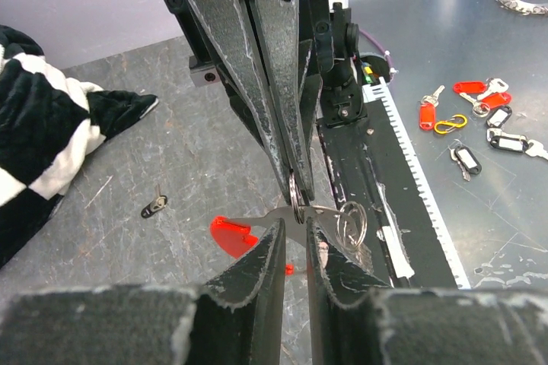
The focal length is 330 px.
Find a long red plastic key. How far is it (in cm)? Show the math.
Pixel: (498, 99)
Edges: (486, 103), (511, 95)
Span in the image = √((511 - 486)² + (103 - 95)²) = 26 px
True span ≈ 4.2 cm
Distance from the camera = focal length × true span / span in the image = 330 × 4.2 / 26 = 53.3 cm
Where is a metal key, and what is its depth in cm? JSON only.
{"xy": [536, 151], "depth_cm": 45.2}
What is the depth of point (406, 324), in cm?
3.1
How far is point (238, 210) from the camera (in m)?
0.497
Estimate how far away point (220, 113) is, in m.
0.600
